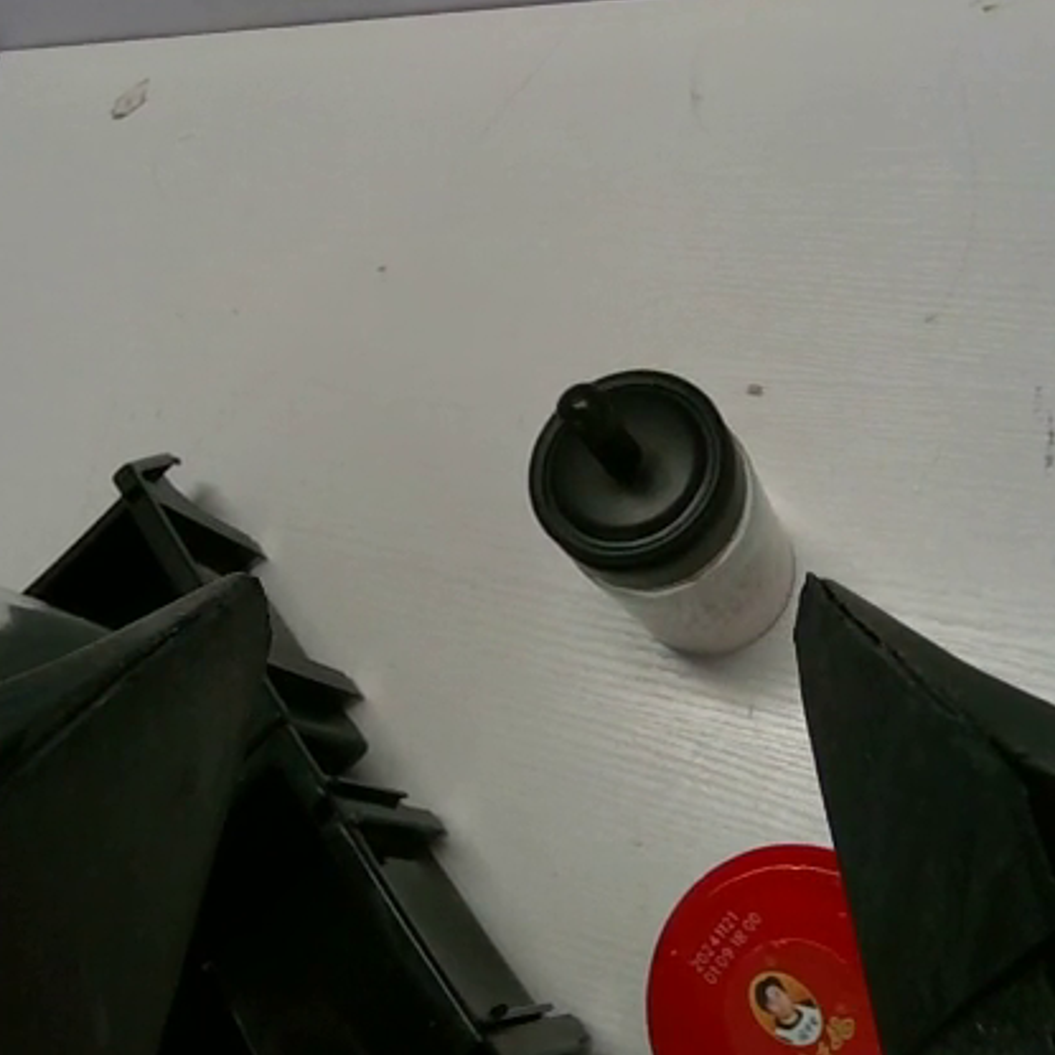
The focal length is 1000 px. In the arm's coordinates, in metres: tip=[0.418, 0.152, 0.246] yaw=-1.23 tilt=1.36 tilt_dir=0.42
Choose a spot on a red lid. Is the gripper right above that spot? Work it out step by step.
Red lid: at (756, 997)
Spot straight below the gripper: (783, 813)
Error right in the image ≈ 0.011 m (measured in the arm's xy plane; from this camera angle, the point appears left of the landing spot)
Error up in the image ≈ -0.055 m
Image right, in the arm's axes = (cos(yaw), sin(yaw)) = (cos(-1.23), sin(-1.23)) = (0.334, -0.942)
Image up, in the arm's axes = (-sin(yaw), cos(yaw)) = (0.942, 0.334)
Move = error right × image right + error up × image up = 0.011 × (0.334, -0.942) + (-0.055) × (0.942, 0.334) = (-0.048, -0.029) m
Goal = tip + move = (0.418, 0.152) + (-0.048, -0.029) = (0.370, 0.123) m
Distance to move = √((-0.048)² + (-0.029)²) = 0.056 m
Lined up (within 0.02 m)? 0.056 ≥ 0.02, so no
